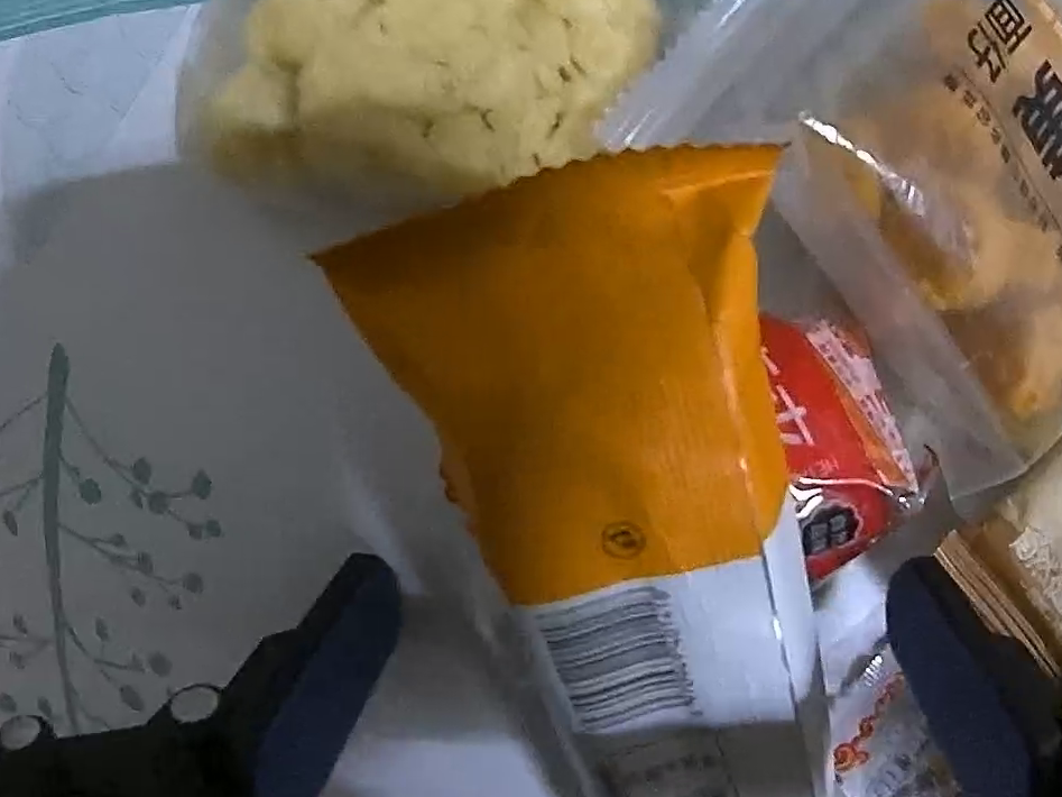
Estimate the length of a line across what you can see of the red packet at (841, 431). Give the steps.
Actual size ≈ 3.8 cm
Opposite edges: (818, 322), (867, 550)
Size in pixels = sqrt((867 - 818)^2 + (550 - 322)^2) = 233 px
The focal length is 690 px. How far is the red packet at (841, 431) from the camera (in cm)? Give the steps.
Depth = focal length * actual size / size in pixels = 690 * 3.8 / 233 = 11.3 cm
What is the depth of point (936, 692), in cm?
8.9
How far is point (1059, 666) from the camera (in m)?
0.107
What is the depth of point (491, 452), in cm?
7.3
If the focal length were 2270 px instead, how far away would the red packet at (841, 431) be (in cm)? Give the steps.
Depth = focal length * actual size / size in pixels = 2270 * 3.8 / 233 = 37.0 cm
